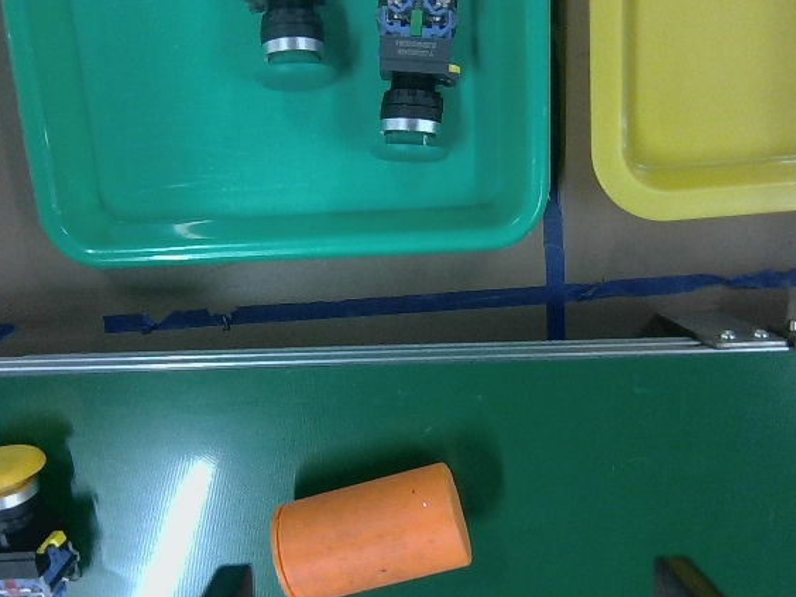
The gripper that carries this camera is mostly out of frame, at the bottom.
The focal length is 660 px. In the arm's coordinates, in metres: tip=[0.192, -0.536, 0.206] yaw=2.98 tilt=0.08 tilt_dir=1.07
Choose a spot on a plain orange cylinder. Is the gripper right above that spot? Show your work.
Plain orange cylinder: pixel (371, 531)
Where the gripper would land: (435, 406)
Gap right in the picture ~ -0.029 m
Gap up in the picture ~ -0.046 m
Picture right, in the arm's axes = (cos(yaw), sin(yaw)) = (cos(2.98), sin(2.98)) = (-0.987, 0.161)
Picture up, in the arm's axes = (-sin(yaw), cos(yaw)) = (-0.161, -0.987)
Move = gap right * picture right + gap up * picture up = -0.029 * (-0.987, 0.161) + (-0.046) * (-0.161, -0.987) = (0.036, 0.041) m
Goal = tip + move = (0.192, -0.536) + (0.036, 0.041) = (0.228, -0.495) m
Length of the move = sqrt(0.036**2 + 0.041**2) = 0.055 m
Lined up (within 0.02 m)? 0.055 >= 0.02, so no
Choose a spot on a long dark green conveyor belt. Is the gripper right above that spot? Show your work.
Long dark green conveyor belt: pixel (624, 425)
Where the gripper would land: (435, 406)
Gap right in the picture ~ 0.086 m
Gap up in the picture ~ -0.010 m
Picture right, in the arm's axes = (cos(yaw), sin(yaw)) = (cos(2.98), sin(2.98)) = (-0.987, 0.161)
Picture up, in the arm's axes = (-sin(yaw), cos(yaw)) = (-0.161, -0.987)
Move = gap right * picture right + gap up * picture up = 0.086 * (-0.987, 0.161) + (-0.010) * (-0.161, -0.987) = (-0.083, 0.024) m
Goal = tip + move = (0.192, -0.536) + (-0.083, 0.024) = (0.109, -0.512) m
Length of the move = sqrt((-0.083)**2 + 0.024**2) = 0.086 m
Lined up (within 0.02 m)? 0.086 >= 0.02, so no
